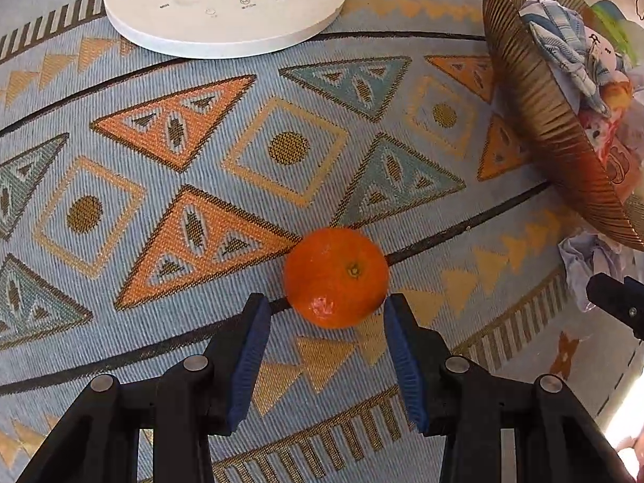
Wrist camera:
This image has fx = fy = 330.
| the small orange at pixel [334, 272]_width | 3.7 cm |
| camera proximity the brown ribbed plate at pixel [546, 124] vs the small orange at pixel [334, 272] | the small orange |
